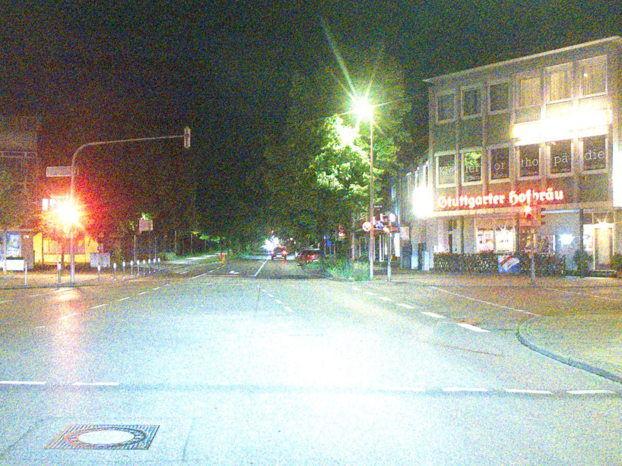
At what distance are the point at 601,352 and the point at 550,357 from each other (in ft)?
2.31

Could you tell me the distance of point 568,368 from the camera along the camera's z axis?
10014 mm

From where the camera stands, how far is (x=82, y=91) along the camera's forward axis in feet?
196

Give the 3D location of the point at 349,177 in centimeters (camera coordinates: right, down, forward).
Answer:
(203, -278, 4001)

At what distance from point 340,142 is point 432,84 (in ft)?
20.5

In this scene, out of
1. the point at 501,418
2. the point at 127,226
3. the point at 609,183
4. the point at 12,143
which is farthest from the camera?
the point at 127,226

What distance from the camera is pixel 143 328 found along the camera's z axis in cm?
1401

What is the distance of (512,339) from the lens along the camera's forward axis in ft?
43.7

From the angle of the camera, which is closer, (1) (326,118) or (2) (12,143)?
(1) (326,118)

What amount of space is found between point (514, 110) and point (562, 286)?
1123cm

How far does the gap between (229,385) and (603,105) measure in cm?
3082

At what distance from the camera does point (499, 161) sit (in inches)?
1761

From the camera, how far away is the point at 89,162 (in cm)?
5914

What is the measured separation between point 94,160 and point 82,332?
4884 centimetres

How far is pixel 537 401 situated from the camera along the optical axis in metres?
7.88

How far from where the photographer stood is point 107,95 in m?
60.3

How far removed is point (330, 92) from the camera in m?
42.9

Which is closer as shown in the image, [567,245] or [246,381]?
[246,381]

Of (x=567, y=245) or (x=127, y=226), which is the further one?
(x=127, y=226)

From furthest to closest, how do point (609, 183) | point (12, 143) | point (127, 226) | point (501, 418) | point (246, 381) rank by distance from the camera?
point (127, 226), point (12, 143), point (609, 183), point (246, 381), point (501, 418)

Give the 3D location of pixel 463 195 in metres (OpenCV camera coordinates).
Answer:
(7.96, -1.90, 40.01)

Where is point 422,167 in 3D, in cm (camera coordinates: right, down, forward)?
(663, -369, 4541)

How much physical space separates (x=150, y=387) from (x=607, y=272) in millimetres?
32461
